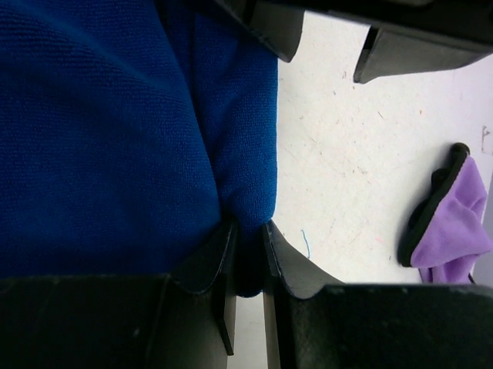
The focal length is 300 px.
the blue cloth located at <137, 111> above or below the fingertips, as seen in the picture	above
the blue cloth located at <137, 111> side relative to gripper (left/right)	left
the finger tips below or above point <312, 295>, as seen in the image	above
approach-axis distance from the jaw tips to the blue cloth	0.5 in
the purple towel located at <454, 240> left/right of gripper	right
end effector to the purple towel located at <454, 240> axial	2.9 in
